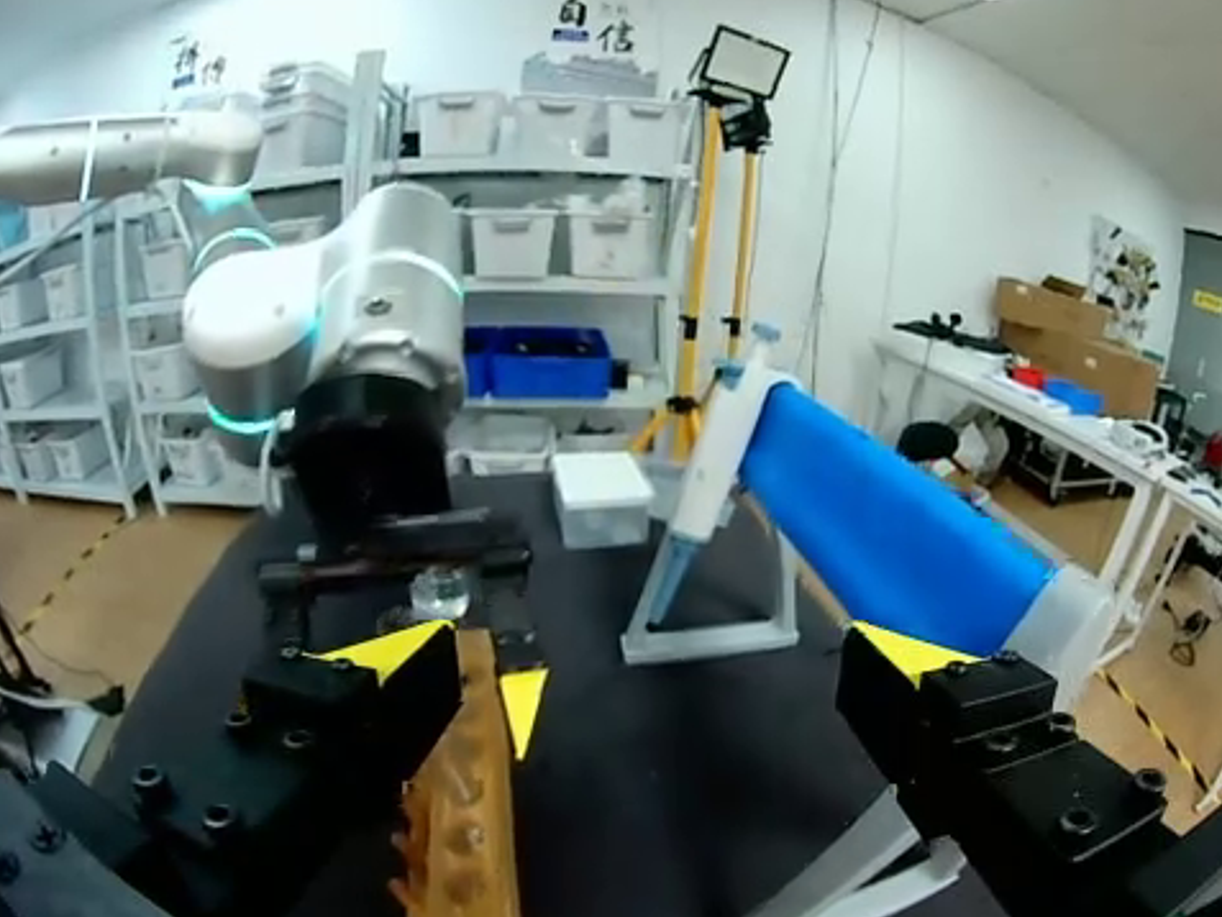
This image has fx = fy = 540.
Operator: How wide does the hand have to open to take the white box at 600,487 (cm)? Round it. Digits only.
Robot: 11
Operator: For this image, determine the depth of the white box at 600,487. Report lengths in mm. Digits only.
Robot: 629
